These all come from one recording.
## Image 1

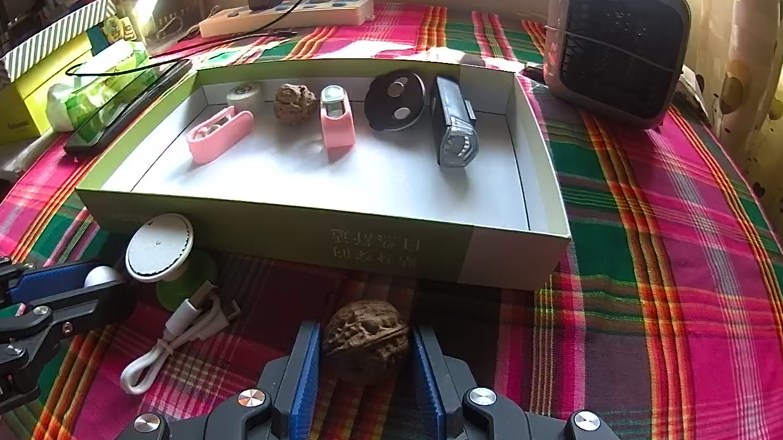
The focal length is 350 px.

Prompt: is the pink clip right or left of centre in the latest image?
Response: left

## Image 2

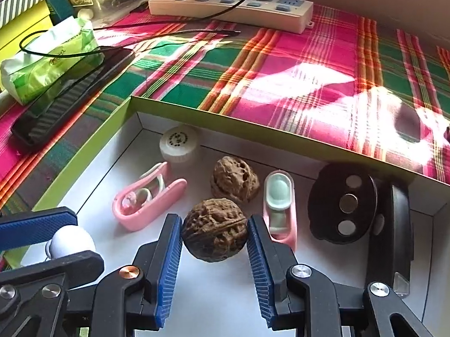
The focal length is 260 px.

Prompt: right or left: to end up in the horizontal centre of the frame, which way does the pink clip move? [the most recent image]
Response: right

